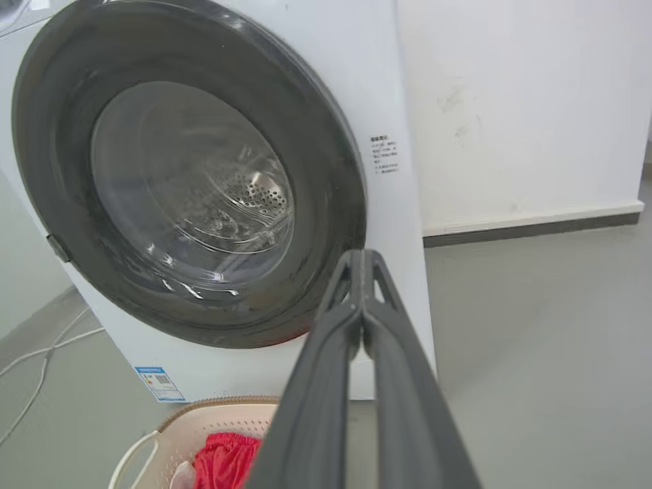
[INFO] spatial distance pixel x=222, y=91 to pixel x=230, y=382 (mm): 553
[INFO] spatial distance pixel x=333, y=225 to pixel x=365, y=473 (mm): 434
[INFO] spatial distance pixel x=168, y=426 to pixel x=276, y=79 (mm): 563
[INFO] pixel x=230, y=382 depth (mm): 694
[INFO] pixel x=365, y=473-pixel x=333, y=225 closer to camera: pixel x=333, y=225
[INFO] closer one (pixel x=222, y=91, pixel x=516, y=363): pixel x=222, y=91
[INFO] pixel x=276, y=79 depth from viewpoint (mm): 340
